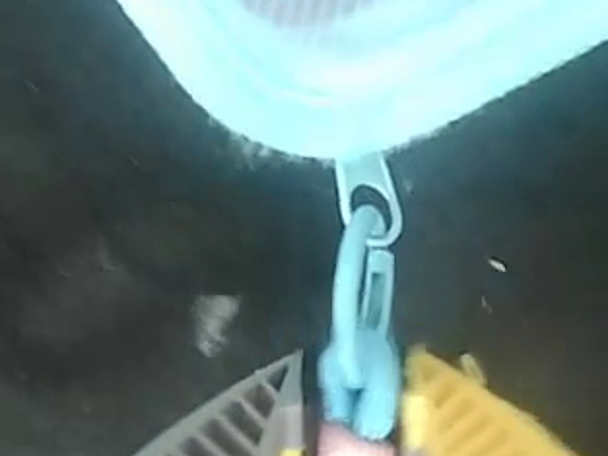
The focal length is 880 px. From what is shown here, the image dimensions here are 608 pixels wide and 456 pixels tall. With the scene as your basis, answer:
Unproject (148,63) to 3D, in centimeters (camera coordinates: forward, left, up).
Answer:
(16.4, 2.8, 3.0)

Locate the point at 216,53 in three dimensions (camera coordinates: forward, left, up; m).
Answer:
(0.159, 0.015, 0.031)

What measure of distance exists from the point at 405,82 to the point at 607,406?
0.101m

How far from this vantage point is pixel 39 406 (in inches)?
8.28

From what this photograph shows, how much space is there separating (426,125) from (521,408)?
0.082m

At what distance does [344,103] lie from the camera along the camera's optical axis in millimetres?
162

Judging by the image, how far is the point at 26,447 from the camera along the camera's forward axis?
21.7 cm

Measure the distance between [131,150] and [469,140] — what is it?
0.213 ft

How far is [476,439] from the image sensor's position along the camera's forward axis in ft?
0.364

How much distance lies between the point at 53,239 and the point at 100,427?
0.053m

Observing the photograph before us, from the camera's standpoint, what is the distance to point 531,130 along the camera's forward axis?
0.555 ft

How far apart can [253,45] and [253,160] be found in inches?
0.95

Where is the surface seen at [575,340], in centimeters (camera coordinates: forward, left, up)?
(19.6, -6.2, -2.6)

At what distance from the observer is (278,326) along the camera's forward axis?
0.195m

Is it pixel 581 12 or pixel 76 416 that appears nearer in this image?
pixel 581 12

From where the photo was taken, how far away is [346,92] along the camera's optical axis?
162 millimetres

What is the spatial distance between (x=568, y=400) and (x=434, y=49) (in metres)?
0.097

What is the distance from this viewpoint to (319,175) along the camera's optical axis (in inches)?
6.86

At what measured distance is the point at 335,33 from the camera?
15.7cm
